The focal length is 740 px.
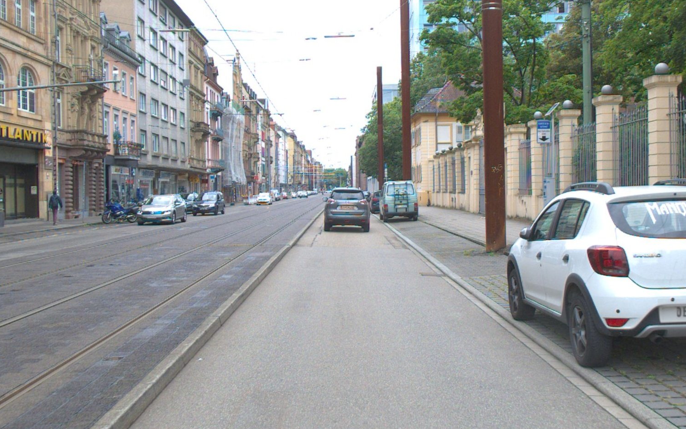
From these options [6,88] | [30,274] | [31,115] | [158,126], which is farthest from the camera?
[158,126]

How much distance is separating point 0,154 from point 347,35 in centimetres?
1870

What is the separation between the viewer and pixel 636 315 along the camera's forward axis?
20.1ft

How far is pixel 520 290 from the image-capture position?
30.2 ft

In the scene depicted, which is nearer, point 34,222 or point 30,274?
point 30,274

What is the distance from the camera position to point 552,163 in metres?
25.4

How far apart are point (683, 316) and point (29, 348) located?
5.74 metres

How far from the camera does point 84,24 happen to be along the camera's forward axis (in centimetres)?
4670

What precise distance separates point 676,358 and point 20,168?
39.3 metres

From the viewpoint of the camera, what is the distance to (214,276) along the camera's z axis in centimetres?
1265

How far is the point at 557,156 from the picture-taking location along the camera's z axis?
26.8m

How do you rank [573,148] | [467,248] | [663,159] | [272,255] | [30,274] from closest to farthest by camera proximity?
[30,274] → [272,255] → [663,159] → [467,248] → [573,148]

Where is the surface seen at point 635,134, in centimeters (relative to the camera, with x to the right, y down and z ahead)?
(800, -208, 2002)

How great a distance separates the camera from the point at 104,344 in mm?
7072

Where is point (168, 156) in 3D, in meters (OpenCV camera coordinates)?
(-16.29, -5.12, 69.33)

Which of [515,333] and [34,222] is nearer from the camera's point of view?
[515,333]

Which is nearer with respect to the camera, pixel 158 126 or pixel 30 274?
pixel 30 274

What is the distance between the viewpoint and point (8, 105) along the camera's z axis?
120 feet

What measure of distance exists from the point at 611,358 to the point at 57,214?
3479 centimetres

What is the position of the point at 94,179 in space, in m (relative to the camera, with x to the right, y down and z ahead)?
(-16.15, -2.18, 48.43)

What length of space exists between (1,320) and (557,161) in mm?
21810

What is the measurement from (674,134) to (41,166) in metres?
33.6

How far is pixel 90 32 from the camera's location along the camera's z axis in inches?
1900
